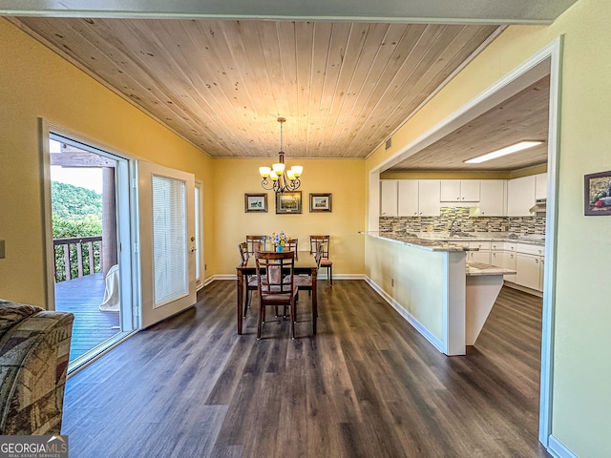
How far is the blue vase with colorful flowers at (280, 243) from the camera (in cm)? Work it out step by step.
Endpoints: (280, 231), (280, 252)
Real size: about 29.5 cm
Size in the image = 252 - 231 = 21 px
Focal length: about 260 px
Distance from the camera = focal length * real size / size in the image = 260 * 29.5 / 21 = 365.2 cm
